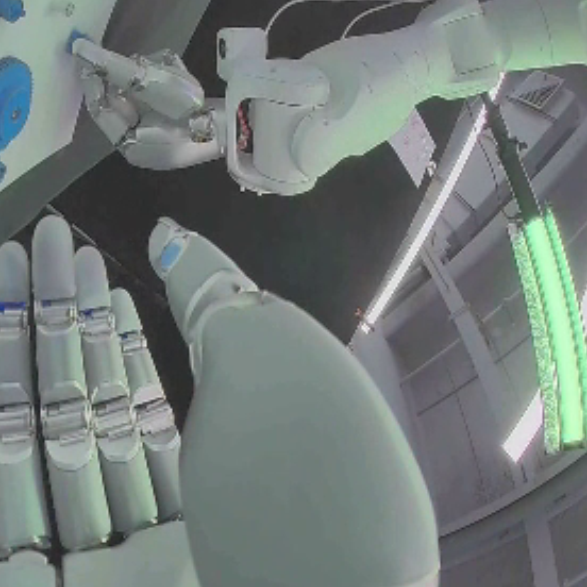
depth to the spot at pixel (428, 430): 109.7 inches.
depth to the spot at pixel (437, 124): 49.4 inches.
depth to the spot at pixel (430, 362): 113.9 inches.
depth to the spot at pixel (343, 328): 49.4 inches.
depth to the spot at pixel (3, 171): 5.5 inches.
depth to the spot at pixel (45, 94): 7.1 inches.
